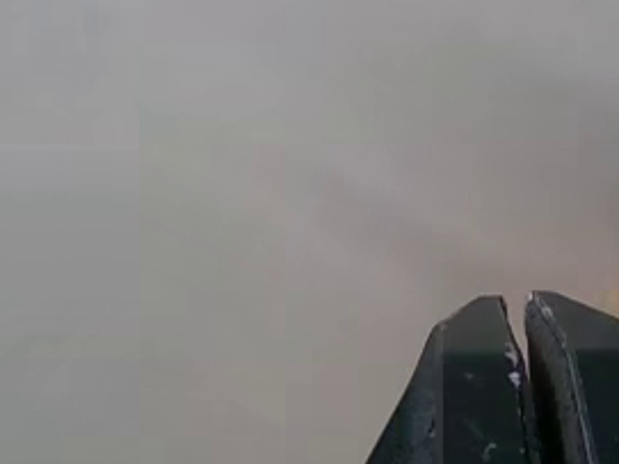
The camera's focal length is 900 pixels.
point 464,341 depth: 3.0 inches
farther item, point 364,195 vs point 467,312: point 364,195
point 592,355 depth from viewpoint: 2.8 inches
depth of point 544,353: 3.1 inches
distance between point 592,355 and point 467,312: 0.6 inches
